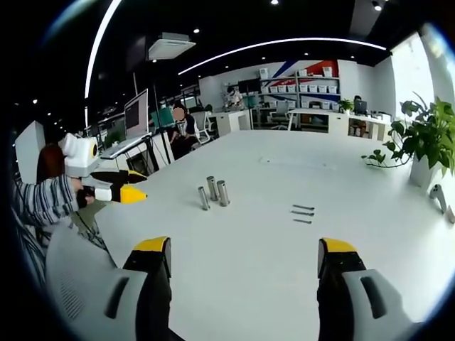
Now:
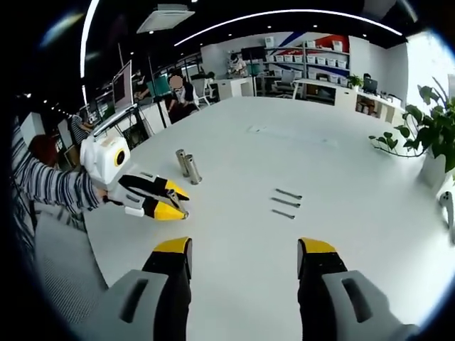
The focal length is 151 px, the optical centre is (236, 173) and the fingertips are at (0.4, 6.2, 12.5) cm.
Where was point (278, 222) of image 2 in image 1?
[299, 227]
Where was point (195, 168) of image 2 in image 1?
[225, 192]
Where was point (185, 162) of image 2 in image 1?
[216, 187]
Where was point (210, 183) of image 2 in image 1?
[238, 204]
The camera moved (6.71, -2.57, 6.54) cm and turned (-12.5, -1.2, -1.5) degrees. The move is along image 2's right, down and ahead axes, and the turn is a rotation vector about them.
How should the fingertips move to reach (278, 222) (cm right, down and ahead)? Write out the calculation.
Match in image 1: (299, 227)
Lens distortion: too large to triangulate
Depth ≈ 22.3 cm
Right of the camera ≈ 6.6 cm
Down from the camera ≈ 7.7 cm
From the fingertips = (right, down, depth) - fingertips = (6.6, 7.7, 22.3) - (0.4, 6.2, 12.5) = (6.2, 1.5, 9.8) cm
Would the fingertips close on that exact spot? no
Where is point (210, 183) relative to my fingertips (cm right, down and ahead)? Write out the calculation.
Match in image 1: (238, 204)
Lens distortion: small
Without the rotation = (238, 204) rotated by (12.5, 1.2, 1.5) degrees = (241, 171)
Parallax in x = 241 - 210 = 31 px
Pixels from centre = 241 - 236 = 5 px
Depth = (focal length × move right - pixels from centre × move ahead) / parallax = (151 × 6.71 - 5 × 6.54) / 31 = (1013.21 - 32.7) / 31 = 980.51 / 31 = 31.6 cm
Right of the camera ≈ -5.6 cm
Down from the camera ≈ 2.1 cm
From the fingertips = (right, down, depth) - fingertips = (-5.6, 2.1, 31.6) - (0.4, 6.2, 12.5) = (-6.0, -4.1, 19.1) cm
Would the fingertips close on that exact spot? no
